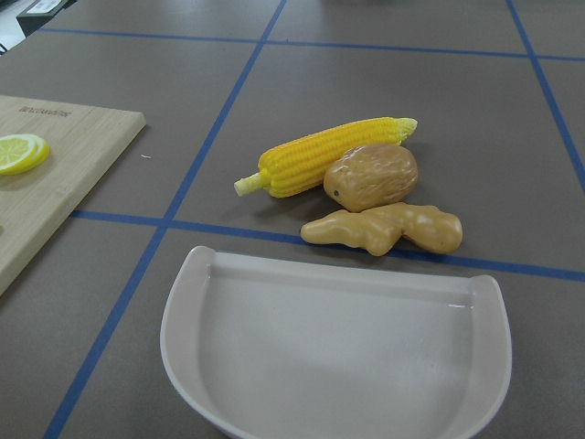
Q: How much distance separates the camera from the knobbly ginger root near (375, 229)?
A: Estimated at 351 millimetres.
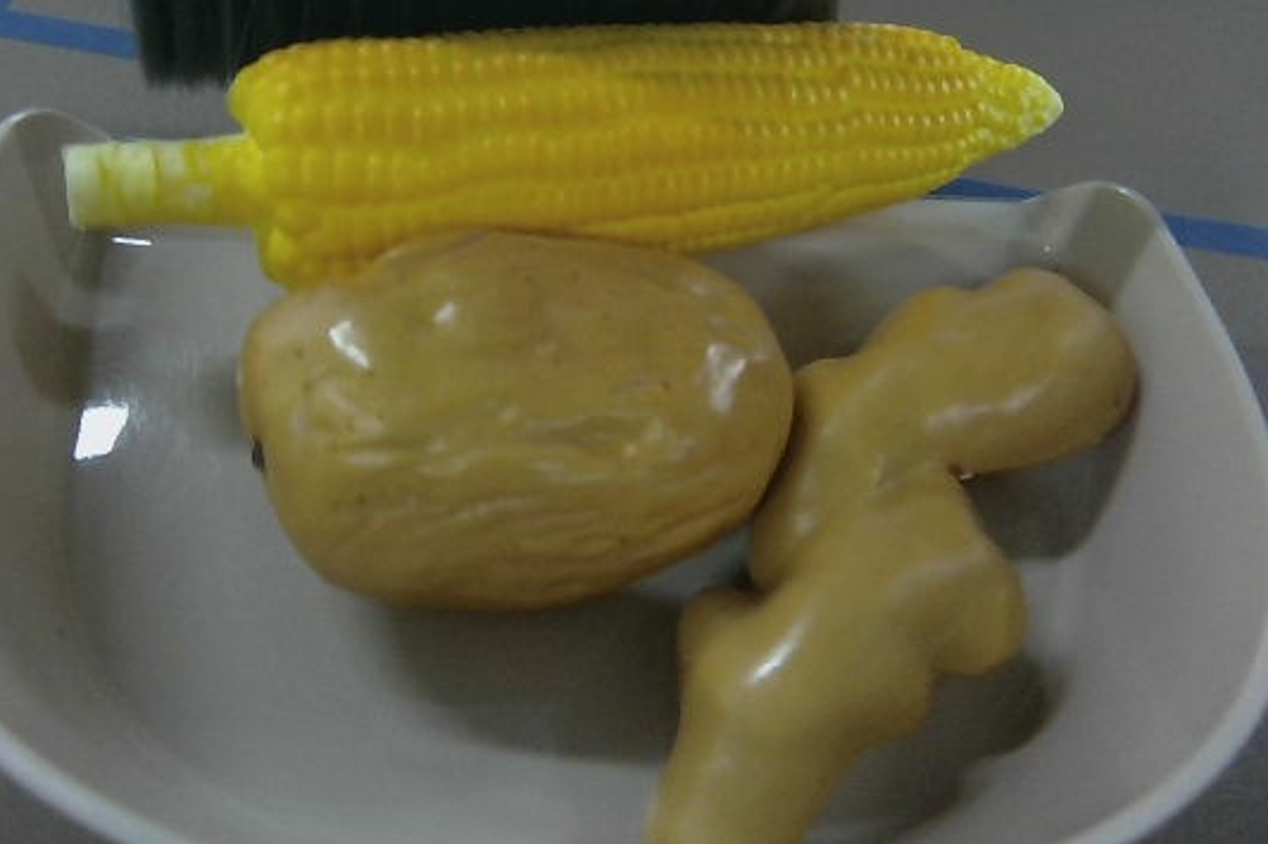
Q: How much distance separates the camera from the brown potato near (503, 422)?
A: Estimated at 162 millimetres.
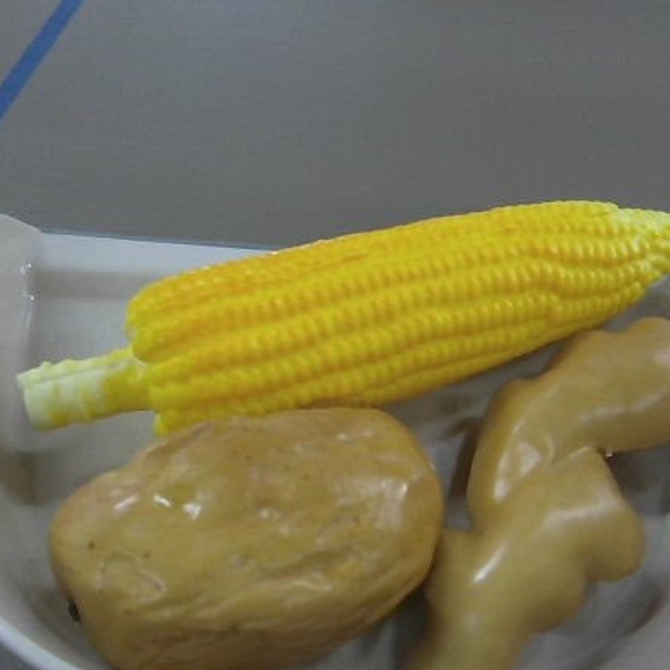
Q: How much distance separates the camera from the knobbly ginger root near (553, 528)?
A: Estimated at 179 millimetres.
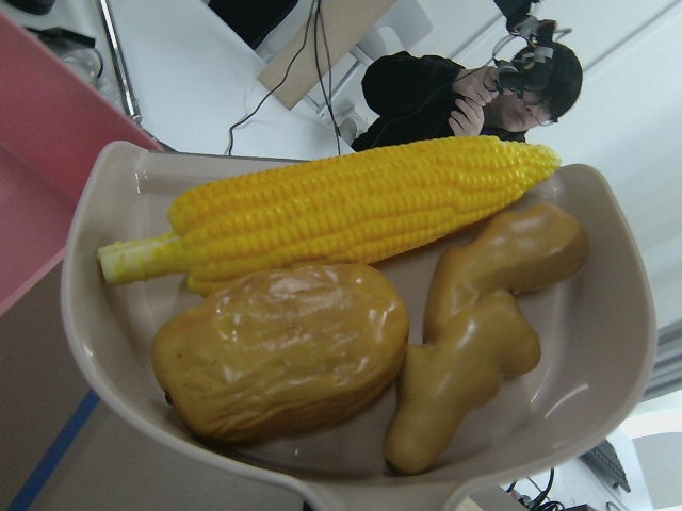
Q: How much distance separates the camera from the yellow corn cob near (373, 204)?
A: Estimated at 179 millimetres.
